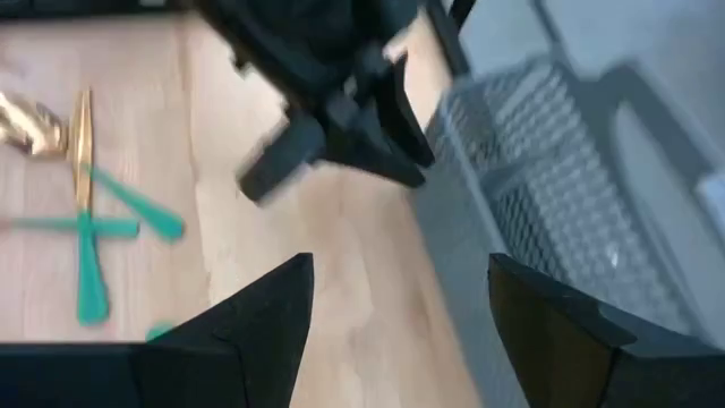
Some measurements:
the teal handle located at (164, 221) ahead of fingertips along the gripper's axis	0.21 meters
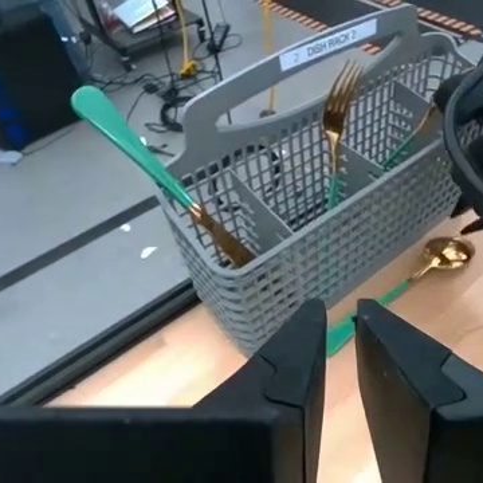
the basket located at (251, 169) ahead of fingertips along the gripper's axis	0.26 meters
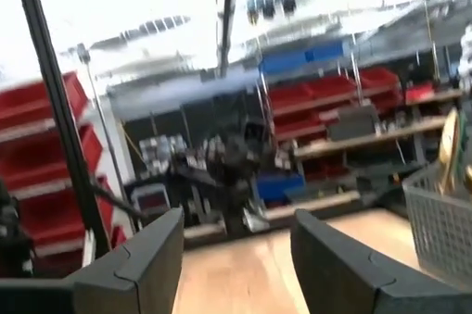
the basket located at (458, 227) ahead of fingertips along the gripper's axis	0.22 meters
